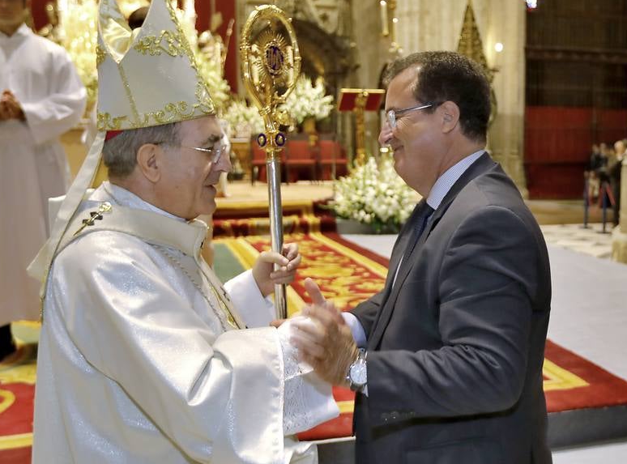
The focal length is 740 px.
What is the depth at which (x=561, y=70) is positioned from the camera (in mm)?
15991

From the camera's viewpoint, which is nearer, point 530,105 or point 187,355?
point 187,355

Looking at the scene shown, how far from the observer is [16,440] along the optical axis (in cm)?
280

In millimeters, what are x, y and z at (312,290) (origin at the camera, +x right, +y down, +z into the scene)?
(-2, 113, 1427)

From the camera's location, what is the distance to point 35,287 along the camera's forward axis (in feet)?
13.0

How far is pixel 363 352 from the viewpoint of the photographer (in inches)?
57.1

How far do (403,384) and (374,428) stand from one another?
24 cm

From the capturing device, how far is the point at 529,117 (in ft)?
51.5

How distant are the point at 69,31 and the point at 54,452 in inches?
416

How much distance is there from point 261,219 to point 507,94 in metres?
6.36

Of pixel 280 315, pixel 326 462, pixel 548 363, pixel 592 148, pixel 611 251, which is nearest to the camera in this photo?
pixel 280 315

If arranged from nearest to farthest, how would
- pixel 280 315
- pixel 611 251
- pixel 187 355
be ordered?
pixel 187 355 < pixel 280 315 < pixel 611 251

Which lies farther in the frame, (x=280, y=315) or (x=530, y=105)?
(x=530, y=105)

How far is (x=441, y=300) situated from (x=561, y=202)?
14551 millimetres

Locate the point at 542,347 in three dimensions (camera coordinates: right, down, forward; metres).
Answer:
(0.50, 0.25, 1.61)

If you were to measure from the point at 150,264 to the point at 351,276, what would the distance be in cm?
446

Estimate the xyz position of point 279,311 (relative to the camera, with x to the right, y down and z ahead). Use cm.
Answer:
(-10, 22, 208)

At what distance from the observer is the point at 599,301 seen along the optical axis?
16.7ft

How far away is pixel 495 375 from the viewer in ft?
4.51

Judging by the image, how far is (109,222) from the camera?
4.74ft

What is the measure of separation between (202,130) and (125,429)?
60 cm

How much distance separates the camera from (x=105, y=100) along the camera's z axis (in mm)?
1472
